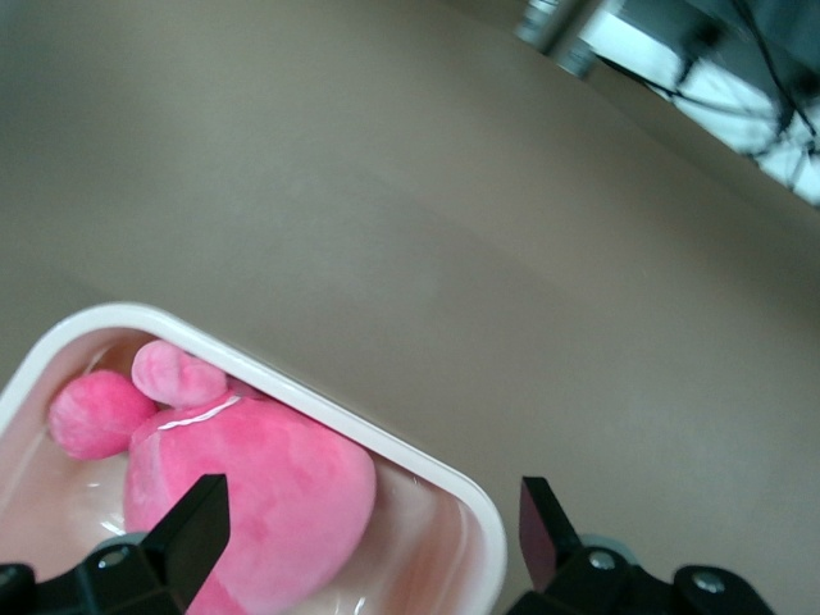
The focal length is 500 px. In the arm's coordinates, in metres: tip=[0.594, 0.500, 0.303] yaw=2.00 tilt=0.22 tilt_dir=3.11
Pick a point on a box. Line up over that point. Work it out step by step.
Box: pixel (431, 554)
Spot straight below the gripper: (367, 400)
Gap right in the picture: about 0.049 m
Gap up in the picture: about -0.123 m
Picture right, in the arm's axes = (cos(yaw), sin(yaw)) = (cos(2.00), sin(2.00)) = (-0.416, 0.909)
Picture up, in the arm's axes = (-sin(yaw), cos(yaw)) = (-0.909, -0.416)
Move = gap right * picture right + gap up * picture up = 0.049 * (-0.416, 0.909) + (-0.123) * (-0.909, -0.416) = (0.091, 0.096) m
New position = tip + move = (0.594, 0.500) + (0.091, 0.096) = (0.685, 0.596) m
Distance to move = sqrt(0.091^2 + 0.096^2) = 0.132 m
Lined up before the move (within 0.02 m)? 0.132 >= 0.02, so no
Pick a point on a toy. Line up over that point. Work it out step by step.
Toy: pixel (300, 481)
Spot straight below the gripper: (367, 400)
Gap right in the picture: about -0.047 m
Gap up in the picture: about -0.041 m
Picture right, in the arm's axes = (cos(yaw), sin(yaw)) = (cos(2.00), sin(2.00)) = (-0.416, 0.909)
Picture up, in the arm's axes = (-sin(yaw), cos(yaw)) = (-0.909, -0.416)
Move = gap right * picture right + gap up * picture up = -0.047 * (-0.416, 0.909) + (-0.041) * (-0.909, -0.416) = (0.057, -0.026) m
New position = tip + move = (0.594, 0.500) + (0.057, -0.026) = (0.651, 0.474) m
Distance to move = sqrt(0.057^2 + (-0.026)^2) = 0.063 m
Lined up before the move (within 0.02 m)? 0.063 >= 0.02, so no
